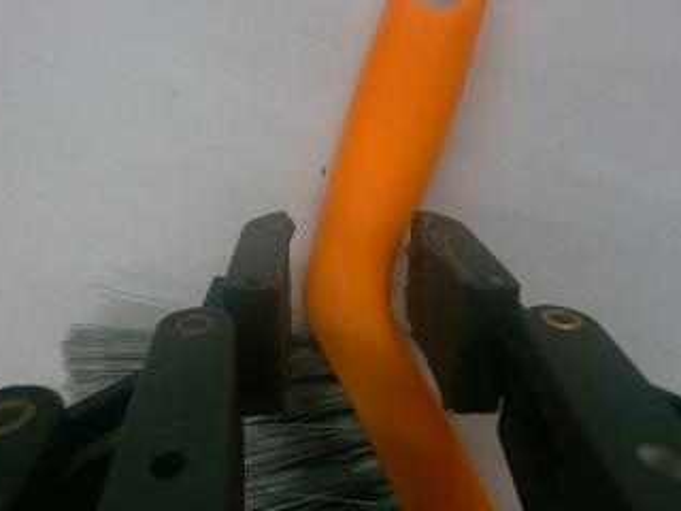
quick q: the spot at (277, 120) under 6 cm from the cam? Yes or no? No.
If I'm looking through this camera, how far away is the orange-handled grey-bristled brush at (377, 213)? 9.3 cm.
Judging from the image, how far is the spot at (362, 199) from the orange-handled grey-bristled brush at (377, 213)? 0.4 cm.
